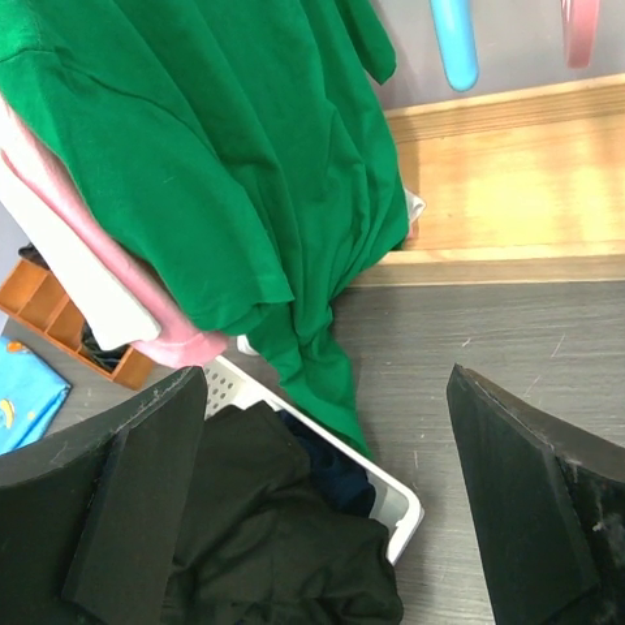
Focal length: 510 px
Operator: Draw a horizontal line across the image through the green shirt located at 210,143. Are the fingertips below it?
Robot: Yes.
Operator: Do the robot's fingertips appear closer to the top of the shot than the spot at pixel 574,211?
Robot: No.
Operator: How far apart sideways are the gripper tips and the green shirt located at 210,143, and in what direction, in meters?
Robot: About 0.077 meters left.
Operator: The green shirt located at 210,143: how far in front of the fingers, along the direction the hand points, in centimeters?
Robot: 21.5 centimeters in the pointing direction.
